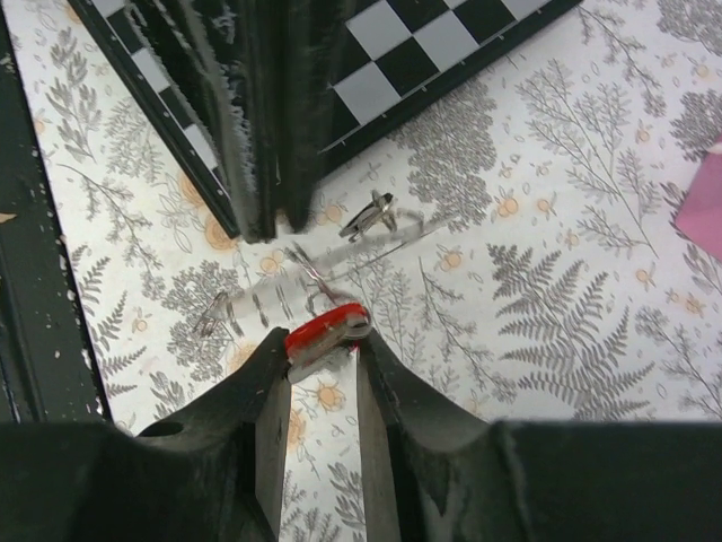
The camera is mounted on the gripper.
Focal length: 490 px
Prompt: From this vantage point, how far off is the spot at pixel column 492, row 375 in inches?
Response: Roughly 14 inches from the viewpoint.

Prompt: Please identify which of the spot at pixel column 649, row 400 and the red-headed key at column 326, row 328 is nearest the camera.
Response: I'd say the red-headed key at column 326, row 328.

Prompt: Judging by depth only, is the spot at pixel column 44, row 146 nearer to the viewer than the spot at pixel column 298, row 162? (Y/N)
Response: N

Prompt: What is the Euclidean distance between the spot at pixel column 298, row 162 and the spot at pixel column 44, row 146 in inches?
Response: Around 13 inches, point to point.

